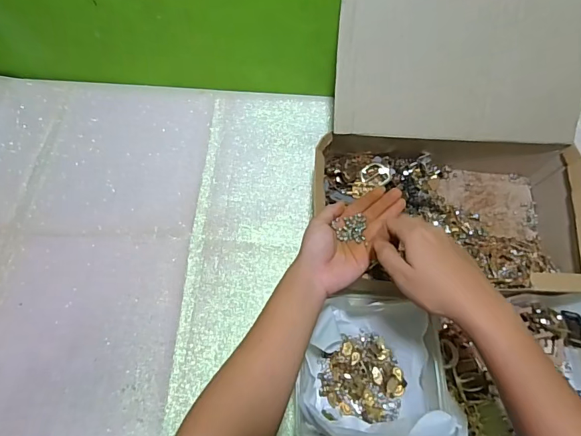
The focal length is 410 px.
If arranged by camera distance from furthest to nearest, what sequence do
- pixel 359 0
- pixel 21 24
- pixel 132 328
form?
pixel 21 24
pixel 132 328
pixel 359 0

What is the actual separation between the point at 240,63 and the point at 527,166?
1.550ft

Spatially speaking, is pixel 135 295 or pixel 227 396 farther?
pixel 135 295

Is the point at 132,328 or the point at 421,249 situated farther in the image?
the point at 132,328

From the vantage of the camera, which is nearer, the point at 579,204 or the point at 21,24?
the point at 579,204

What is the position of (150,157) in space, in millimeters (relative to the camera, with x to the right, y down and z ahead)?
(-230, -100, 665)

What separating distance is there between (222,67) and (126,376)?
1.564ft

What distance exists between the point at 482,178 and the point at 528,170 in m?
0.065

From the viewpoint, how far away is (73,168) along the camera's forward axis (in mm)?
655

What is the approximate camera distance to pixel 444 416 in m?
0.455

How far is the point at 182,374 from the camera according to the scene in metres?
0.539

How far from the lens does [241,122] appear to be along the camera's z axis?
690 millimetres

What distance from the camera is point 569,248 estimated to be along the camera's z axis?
546mm

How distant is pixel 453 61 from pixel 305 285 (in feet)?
1.167

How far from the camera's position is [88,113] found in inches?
27.57

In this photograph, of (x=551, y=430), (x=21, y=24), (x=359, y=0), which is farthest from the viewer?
(x=21, y=24)

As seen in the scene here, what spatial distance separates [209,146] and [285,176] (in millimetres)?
138

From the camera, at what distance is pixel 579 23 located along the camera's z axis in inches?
19.57

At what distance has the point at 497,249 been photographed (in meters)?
0.581

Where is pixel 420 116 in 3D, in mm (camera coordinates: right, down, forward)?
(174, -139, 555)

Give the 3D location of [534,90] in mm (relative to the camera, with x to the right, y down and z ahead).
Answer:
(315, -167, 534)

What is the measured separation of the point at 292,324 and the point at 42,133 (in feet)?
1.809

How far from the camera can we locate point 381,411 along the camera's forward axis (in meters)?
0.523
